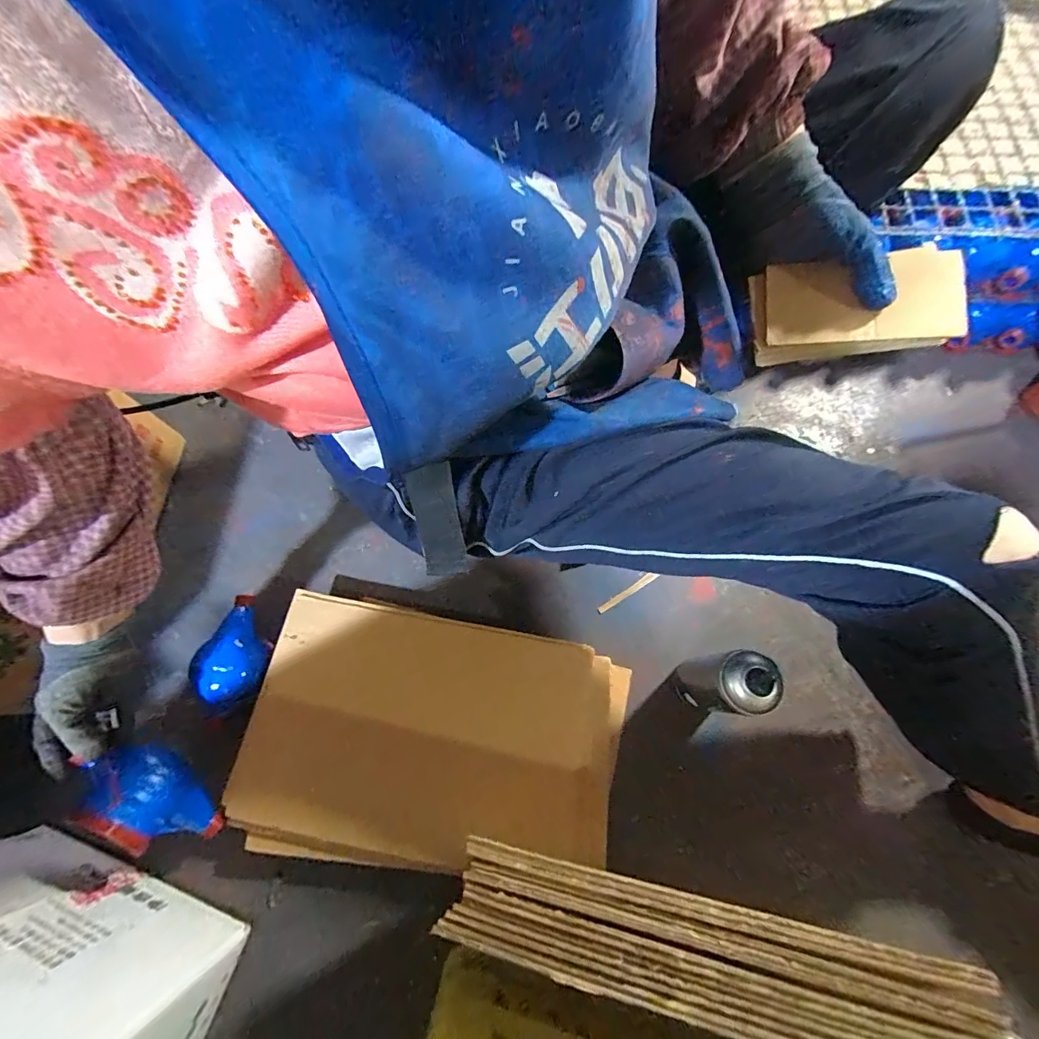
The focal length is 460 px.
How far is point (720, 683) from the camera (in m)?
0.49
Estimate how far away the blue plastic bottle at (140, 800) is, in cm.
47.8
